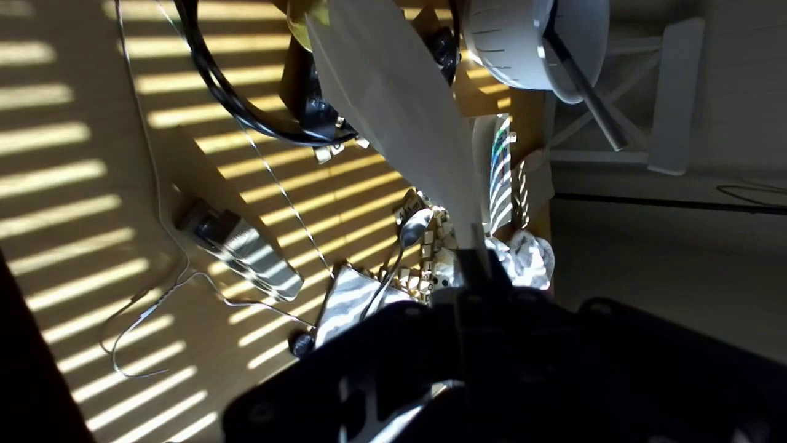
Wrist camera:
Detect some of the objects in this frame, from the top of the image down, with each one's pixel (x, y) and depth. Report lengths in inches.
1. black cable: [248, 115]; 17.8 in
2. metal spoon: [411, 232]; 26.3 in
3. crumpled plastic wrapper: [528, 259]; 34.0 in

